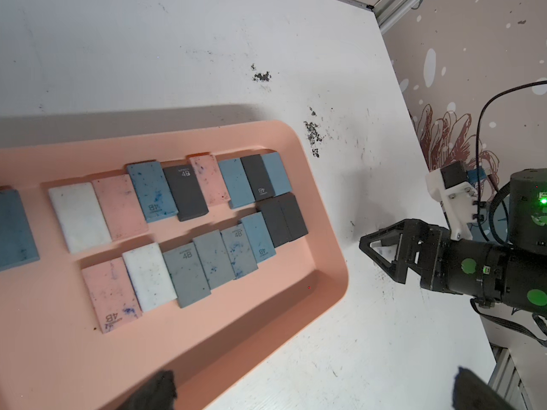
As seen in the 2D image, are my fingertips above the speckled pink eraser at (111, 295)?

no

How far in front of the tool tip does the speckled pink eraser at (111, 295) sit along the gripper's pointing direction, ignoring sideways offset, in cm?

about 9.6 centimetres

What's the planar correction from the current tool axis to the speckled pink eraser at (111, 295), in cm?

left: 14.2 centimetres and down: 4.7 centimetres

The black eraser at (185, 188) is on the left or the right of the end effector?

left

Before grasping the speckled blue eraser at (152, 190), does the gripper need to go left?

yes

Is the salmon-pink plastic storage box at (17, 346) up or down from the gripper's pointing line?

down

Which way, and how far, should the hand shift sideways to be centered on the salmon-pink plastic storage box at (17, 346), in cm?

left: 18.0 centimetres

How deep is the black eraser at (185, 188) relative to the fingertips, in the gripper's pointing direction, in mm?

about 172 millimetres

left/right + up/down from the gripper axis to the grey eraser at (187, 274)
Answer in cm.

left: 10.2 centimetres and down: 5.4 centimetres

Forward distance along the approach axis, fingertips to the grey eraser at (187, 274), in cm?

about 12.8 centimetres

